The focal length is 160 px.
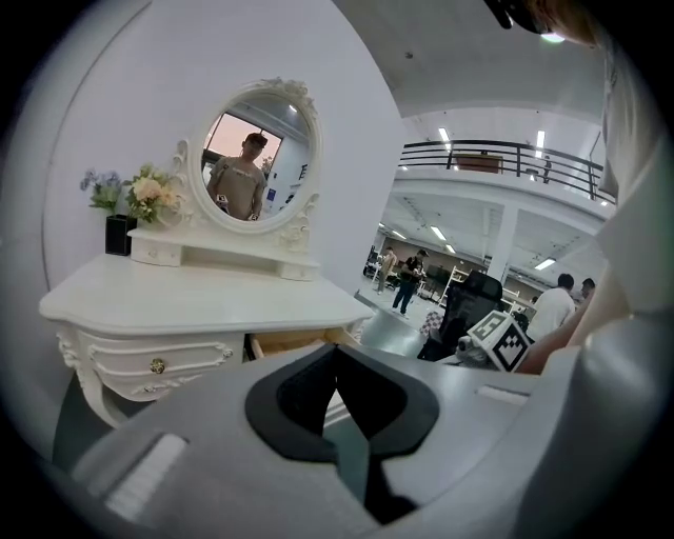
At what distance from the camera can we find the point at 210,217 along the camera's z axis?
0.513 metres

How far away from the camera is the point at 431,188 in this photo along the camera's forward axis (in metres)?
2.778

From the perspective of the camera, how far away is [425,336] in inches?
110.09

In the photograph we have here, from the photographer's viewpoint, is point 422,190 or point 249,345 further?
point 422,190

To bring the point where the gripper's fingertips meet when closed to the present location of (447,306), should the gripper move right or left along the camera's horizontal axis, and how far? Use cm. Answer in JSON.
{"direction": "right", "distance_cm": 95.8}

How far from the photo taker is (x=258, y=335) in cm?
42.5

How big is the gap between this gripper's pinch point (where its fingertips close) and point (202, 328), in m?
0.336

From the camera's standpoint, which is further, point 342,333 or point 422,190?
point 422,190

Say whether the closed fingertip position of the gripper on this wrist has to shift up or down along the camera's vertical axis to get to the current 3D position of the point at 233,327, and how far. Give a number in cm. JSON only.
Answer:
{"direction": "down", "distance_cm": 8.8}

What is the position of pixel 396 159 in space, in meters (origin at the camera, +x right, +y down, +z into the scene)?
(0.489, -0.878, 1.122)

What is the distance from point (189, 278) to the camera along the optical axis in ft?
1.283

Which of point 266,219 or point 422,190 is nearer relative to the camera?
point 266,219

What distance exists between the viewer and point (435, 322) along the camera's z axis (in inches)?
110.48

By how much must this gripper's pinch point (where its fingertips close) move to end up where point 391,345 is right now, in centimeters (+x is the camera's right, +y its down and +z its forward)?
(79.2, 113.4, 203.1)

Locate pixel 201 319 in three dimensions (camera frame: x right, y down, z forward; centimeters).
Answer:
(-29.6, 11.8, 27.6)

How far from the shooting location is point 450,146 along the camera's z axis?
2.663m

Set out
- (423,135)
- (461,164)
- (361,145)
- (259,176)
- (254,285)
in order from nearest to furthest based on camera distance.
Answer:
(254,285)
(259,176)
(361,145)
(461,164)
(423,135)

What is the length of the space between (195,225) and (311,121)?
695 mm

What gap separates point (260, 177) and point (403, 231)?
5.113 m

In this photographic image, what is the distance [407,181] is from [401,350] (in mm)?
3389

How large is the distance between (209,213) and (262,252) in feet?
0.884

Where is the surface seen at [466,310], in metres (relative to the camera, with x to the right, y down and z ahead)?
(1.113, 0.384, 1.128)

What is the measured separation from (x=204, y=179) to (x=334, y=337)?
813 millimetres

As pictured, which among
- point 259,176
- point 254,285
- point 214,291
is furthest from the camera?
point 259,176

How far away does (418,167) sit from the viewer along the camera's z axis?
10.566 ft

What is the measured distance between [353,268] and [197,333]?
1.034m

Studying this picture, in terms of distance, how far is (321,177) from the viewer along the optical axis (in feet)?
2.519
